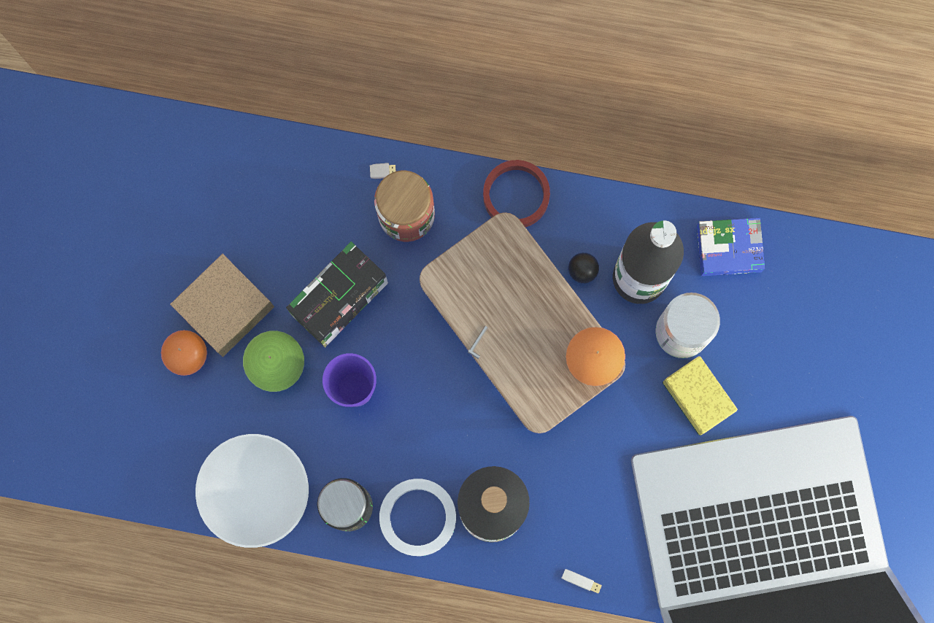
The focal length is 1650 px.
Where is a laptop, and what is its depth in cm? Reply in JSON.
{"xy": [768, 529], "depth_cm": 221.7}
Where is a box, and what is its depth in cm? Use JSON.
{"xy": [730, 246], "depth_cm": 226.2}
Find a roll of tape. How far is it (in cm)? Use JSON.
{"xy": [396, 495], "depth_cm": 221.7}
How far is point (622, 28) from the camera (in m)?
2.165
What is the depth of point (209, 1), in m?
2.383
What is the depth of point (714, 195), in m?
2.931
